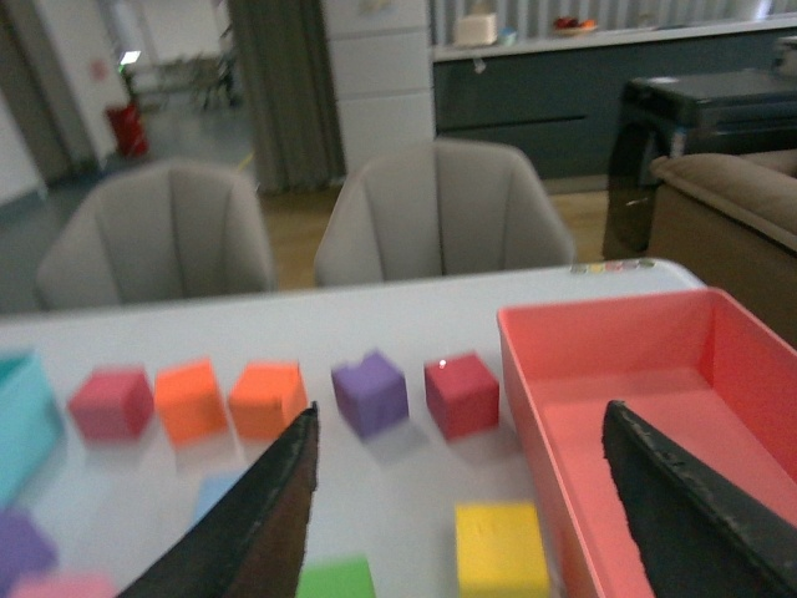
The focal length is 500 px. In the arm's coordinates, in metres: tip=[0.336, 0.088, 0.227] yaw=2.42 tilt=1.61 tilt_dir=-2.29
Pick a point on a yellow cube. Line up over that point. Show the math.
Yellow cube: at (499, 541)
Where the gripper would land: below the picture
Gap right in the picture ≈ 0.035 m
Gap up in the picture ≈ 0.147 m
Picture right, in the arm's axes = (cos(yaw), sin(yaw)) = (cos(2.42), sin(2.42)) = (-0.751, 0.661)
Picture up, in the arm's axes = (-sin(yaw), cos(yaw)) = (-0.661, -0.751)
Move = gap right × picture right + gap up × picture up = 0.035 × (-0.751, 0.661) + 0.147 × (-0.661, -0.751) = (-0.123, -0.087) m
Goal = tip + move = (0.336, 0.088) + (-0.123, -0.087) = (0.213, 0.001) m
Distance to move = √((-0.123)² + (-0.087)²) = 0.151 m
Lined up to begin with (within 0.02 m)? 0.151 ≥ 0.02, so no
